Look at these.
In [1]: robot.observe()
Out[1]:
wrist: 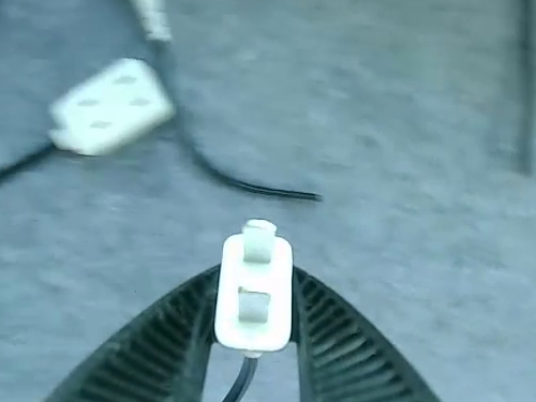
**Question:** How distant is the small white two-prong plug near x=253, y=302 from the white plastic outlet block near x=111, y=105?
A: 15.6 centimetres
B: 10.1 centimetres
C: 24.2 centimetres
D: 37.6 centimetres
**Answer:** A

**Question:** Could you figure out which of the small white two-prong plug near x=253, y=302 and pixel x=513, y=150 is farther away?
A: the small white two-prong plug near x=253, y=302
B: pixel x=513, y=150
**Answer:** B

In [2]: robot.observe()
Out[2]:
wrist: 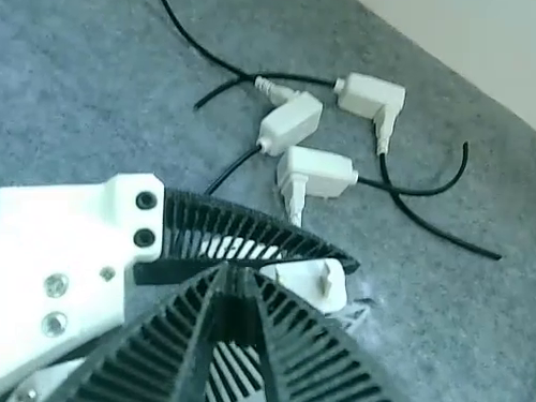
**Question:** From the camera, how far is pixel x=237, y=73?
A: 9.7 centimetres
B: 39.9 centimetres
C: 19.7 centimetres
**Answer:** B

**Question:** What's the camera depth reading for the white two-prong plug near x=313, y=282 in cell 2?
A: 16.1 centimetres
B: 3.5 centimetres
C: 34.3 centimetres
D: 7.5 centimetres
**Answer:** A

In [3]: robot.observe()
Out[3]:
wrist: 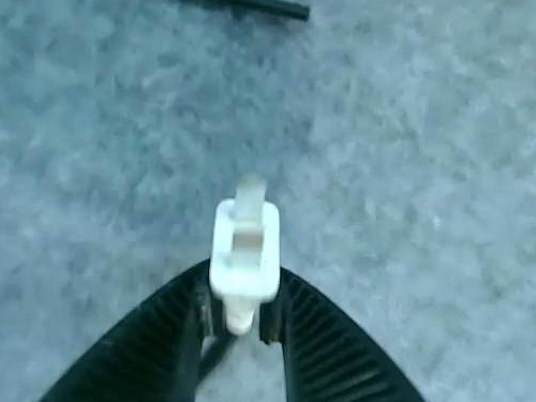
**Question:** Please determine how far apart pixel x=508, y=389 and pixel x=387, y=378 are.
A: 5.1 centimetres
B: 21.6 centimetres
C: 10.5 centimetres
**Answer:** C

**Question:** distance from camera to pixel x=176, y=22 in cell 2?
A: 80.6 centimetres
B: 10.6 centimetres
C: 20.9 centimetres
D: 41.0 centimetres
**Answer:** D

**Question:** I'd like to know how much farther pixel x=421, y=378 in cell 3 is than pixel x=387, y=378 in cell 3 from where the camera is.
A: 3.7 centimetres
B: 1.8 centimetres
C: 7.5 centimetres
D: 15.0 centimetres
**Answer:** C

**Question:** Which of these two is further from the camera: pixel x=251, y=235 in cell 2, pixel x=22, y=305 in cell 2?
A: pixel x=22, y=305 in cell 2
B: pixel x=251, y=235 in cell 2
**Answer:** B

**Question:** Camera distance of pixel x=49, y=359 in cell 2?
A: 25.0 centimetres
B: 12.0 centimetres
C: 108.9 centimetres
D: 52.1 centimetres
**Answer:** B

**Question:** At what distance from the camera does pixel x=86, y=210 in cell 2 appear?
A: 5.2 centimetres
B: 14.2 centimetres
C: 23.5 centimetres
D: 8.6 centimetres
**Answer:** B

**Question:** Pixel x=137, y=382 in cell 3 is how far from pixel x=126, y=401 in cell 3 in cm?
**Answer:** 0.4 centimetres.

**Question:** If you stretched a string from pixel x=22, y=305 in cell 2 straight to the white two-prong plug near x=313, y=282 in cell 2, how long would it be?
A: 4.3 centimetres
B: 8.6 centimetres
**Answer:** B

